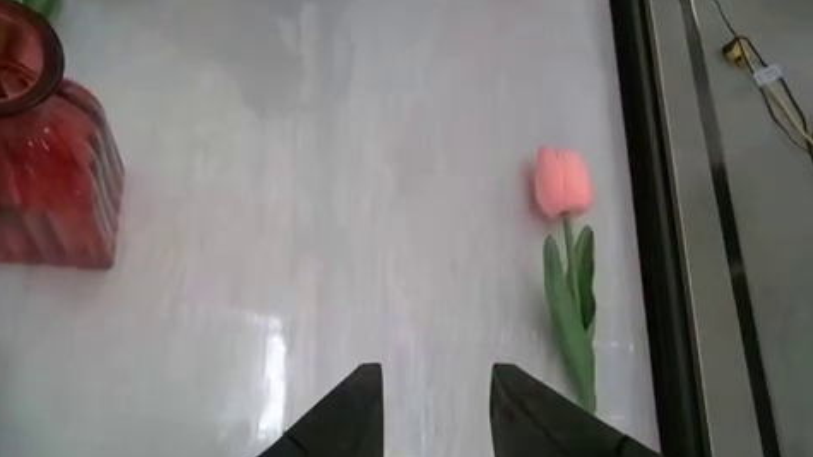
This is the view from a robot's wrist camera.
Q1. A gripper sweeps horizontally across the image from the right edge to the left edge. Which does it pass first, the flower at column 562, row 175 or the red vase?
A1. the flower

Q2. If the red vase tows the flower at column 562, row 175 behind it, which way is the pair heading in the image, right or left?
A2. left

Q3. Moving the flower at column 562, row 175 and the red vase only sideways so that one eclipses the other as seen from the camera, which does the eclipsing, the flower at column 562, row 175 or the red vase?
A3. the red vase

